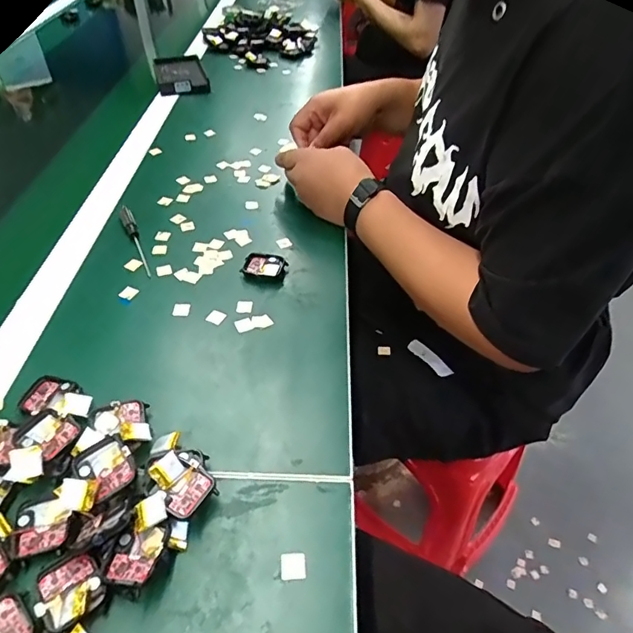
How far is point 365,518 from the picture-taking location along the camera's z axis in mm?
933

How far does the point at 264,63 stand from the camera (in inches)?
37.56

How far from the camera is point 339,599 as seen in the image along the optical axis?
1.014 ft

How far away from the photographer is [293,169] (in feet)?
1.914

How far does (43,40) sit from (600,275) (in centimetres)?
140.1

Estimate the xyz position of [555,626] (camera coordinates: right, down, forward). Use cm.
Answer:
(47.0, 60.7, 94.2)

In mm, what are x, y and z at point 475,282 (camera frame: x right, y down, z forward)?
(146, -31, 440)

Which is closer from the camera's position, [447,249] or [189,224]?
[447,249]

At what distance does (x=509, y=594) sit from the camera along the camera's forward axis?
971 mm

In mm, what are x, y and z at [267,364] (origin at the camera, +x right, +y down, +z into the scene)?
(-46, 45, 448)

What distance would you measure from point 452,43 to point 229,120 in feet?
1.397

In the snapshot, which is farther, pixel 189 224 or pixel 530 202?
pixel 189 224

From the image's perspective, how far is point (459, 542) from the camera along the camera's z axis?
35.45 inches

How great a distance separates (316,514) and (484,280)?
24.4 centimetres

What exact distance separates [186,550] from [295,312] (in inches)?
9.54

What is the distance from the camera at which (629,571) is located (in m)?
1.014

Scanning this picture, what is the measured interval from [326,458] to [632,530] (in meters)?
1.052

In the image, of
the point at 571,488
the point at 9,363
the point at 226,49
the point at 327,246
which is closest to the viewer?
the point at 9,363

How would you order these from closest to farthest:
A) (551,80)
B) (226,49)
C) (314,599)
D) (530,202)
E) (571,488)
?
(551,80) → (314,599) → (530,202) → (226,49) → (571,488)

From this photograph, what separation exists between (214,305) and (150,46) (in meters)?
1.796

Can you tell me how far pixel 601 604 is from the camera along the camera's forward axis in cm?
96.4

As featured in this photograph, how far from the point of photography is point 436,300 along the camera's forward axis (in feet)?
1.552

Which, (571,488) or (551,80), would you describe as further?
(571,488)
